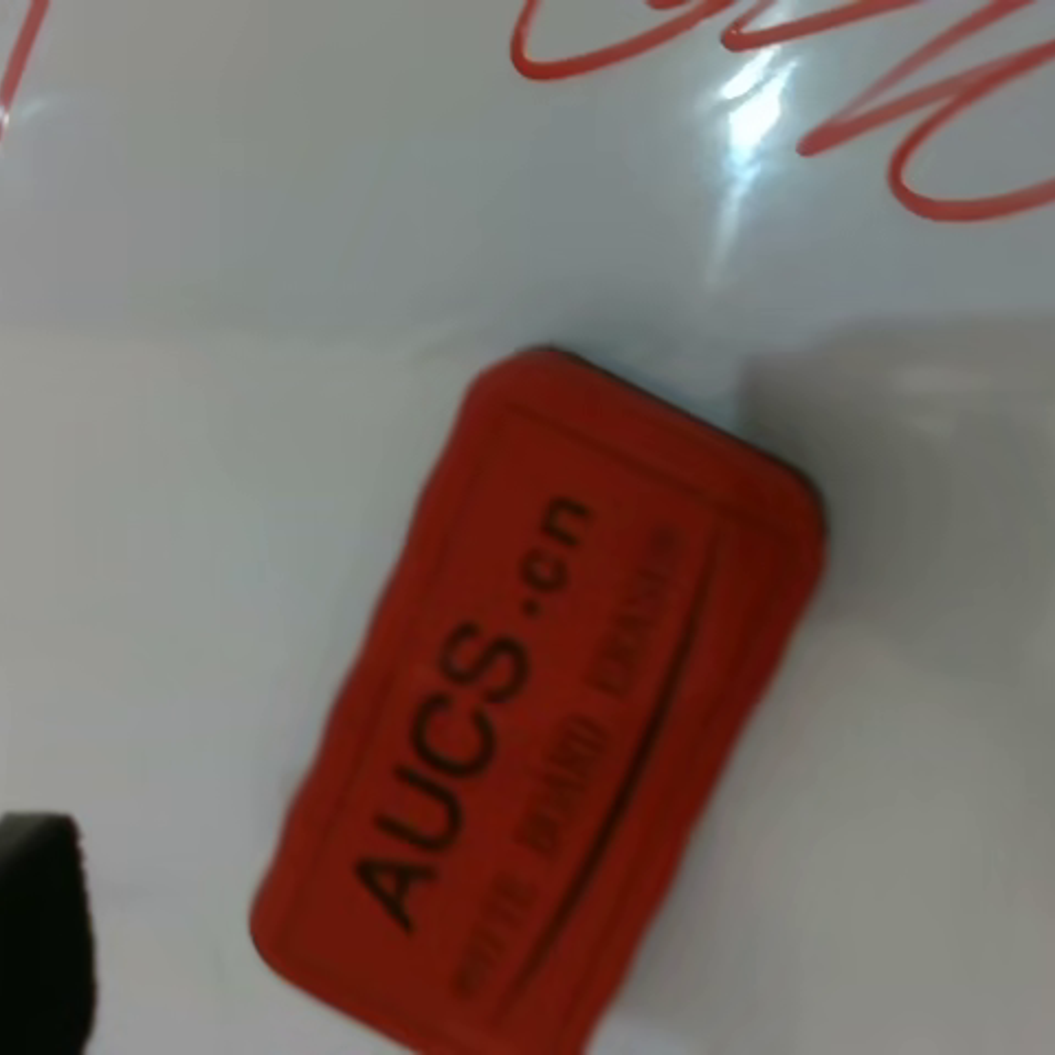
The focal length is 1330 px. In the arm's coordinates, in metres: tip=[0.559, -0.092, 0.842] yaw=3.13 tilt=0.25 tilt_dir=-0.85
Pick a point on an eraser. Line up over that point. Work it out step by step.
Eraser: pixel (605, 576)
Going straight down, the gripper lands at: (647, 606)
Error right in the image ~ -0.006 m
Error up in the image ~ 0.004 m
Image right, in the arm's axes = (cos(yaw), sin(yaw)) = (cos(3.13), sin(3.13)) = (-1.000, 0.012)
Image up, in the arm's axes = (-sin(yaw), cos(yaw)) = (-0.012, -1.000)
Move = error right * image right + error up * image up = -0.006 * (-1.000, 0.012) + 0.004 * (-0.012, -1.000) = (0.006, -0.004) m
New position = tip + move = (0.559, -0.092) + (0.006, -0.004) = (0.565, -0.096) m
Length of the move = sqrt(0.006**2 + (-0.004)**2) = 0.007 m
Lined up already (within 0.02 m)? 0.007 < 0.02, so yes
